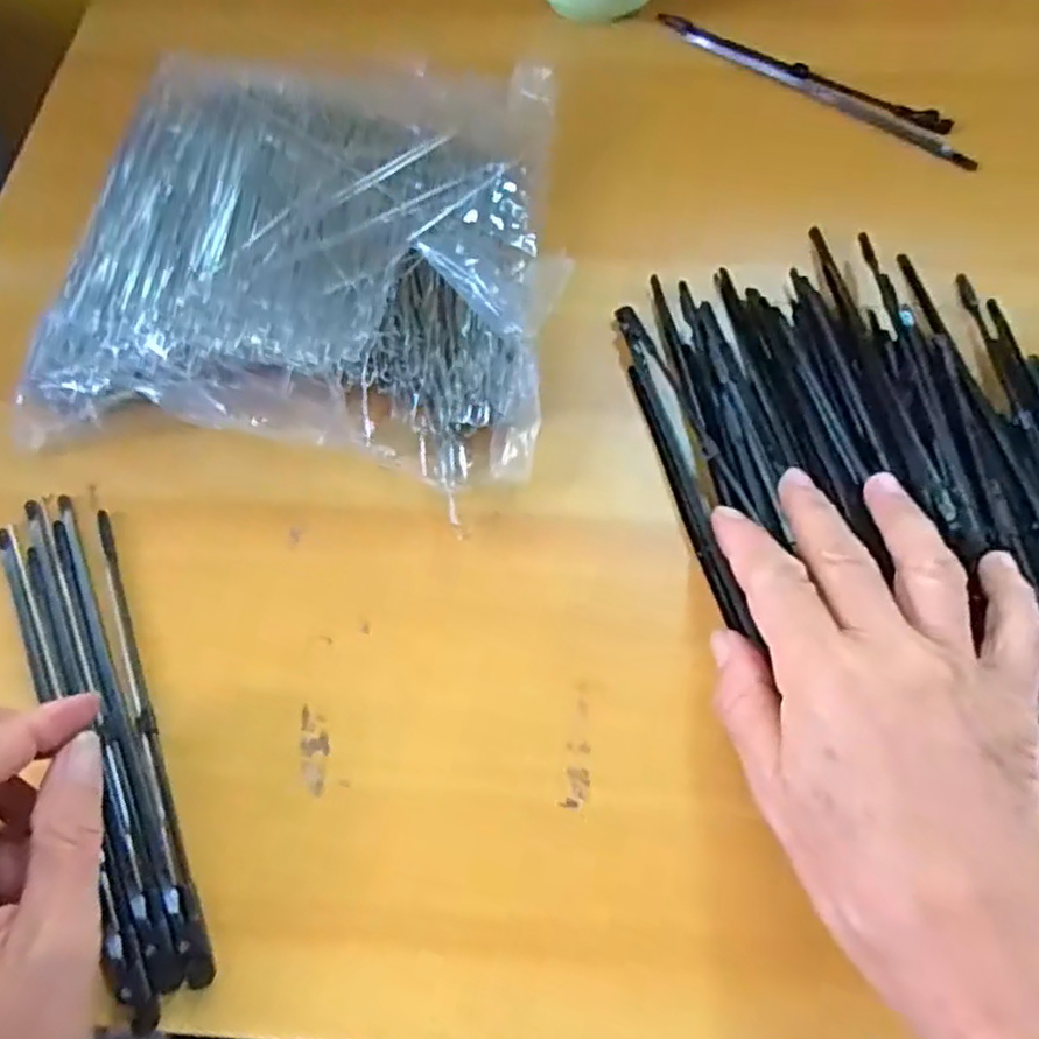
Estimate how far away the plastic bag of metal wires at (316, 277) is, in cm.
38.0
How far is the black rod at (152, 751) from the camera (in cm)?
29.4
